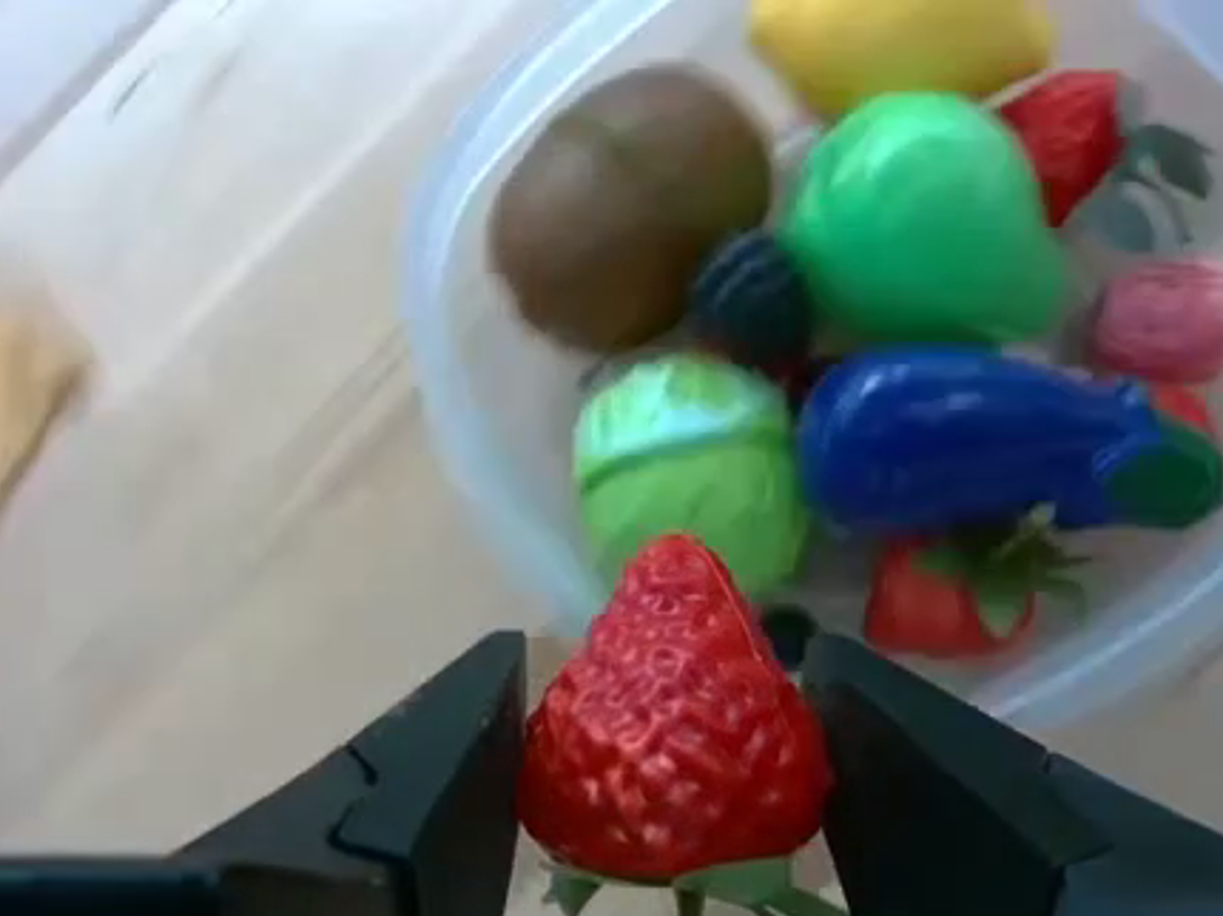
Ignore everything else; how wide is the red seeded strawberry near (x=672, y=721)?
Around 3.0 cm.
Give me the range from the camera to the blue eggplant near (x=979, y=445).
Around 17.0 cm.
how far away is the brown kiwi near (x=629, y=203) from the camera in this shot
Around 19.1 cm.
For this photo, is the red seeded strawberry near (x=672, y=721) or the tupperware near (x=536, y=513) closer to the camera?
The red seeded strawberry.
